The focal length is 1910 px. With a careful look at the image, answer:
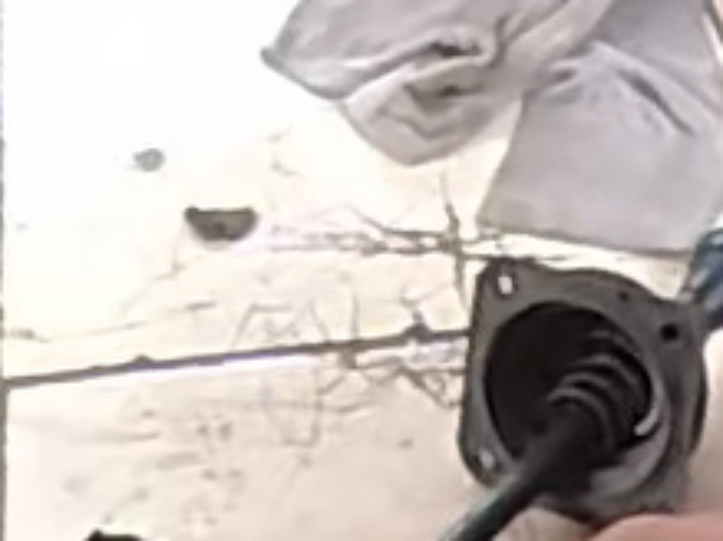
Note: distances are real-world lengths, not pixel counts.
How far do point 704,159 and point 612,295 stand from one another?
0.728 feet

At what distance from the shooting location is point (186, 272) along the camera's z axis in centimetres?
91.1

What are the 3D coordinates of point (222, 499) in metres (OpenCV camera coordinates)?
(-0.059, 0.098, 0.817)

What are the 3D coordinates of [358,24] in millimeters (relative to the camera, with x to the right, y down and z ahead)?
(-2, -132, 1020)

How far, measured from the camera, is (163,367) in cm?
87.0

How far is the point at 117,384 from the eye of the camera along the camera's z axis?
2.824 ft

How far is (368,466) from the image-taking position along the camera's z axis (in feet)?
2.73

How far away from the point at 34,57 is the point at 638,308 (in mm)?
426

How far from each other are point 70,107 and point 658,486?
15.66 inches

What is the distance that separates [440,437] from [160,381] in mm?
129

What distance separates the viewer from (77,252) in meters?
0.93

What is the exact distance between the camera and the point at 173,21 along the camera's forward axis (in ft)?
3.48

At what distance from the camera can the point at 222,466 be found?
82.7 centimetres

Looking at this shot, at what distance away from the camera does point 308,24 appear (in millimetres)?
1031

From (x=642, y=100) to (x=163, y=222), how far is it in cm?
25.5

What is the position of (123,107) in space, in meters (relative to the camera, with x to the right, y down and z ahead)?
(-0.126, -0.086, 1.002)

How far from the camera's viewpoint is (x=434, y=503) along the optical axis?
820 millimetres

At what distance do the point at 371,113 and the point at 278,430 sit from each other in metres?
0.21
